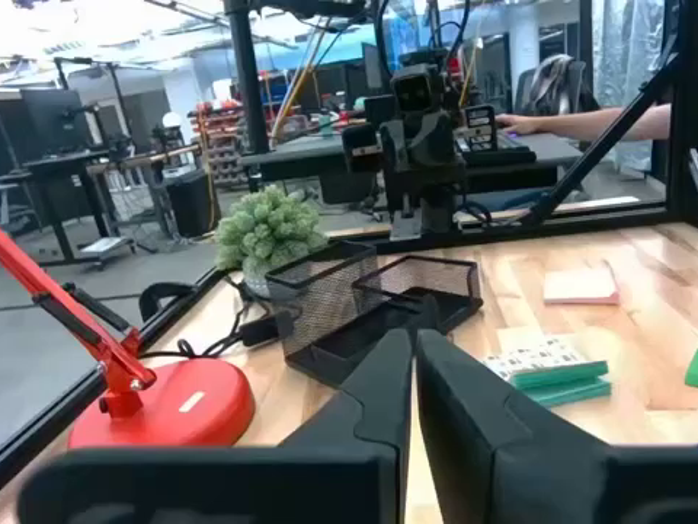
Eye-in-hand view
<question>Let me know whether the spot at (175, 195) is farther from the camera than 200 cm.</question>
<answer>yes</answer>
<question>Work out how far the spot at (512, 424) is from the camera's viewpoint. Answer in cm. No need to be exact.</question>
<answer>6 cm</answer>
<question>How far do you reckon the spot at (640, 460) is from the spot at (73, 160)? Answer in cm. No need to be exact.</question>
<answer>423 cm</answer>
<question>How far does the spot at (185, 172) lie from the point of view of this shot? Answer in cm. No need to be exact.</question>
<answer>400 cm</answer>
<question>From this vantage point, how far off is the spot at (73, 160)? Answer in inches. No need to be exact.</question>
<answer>143 in</answer>
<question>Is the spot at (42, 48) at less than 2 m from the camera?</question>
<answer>no</answer>
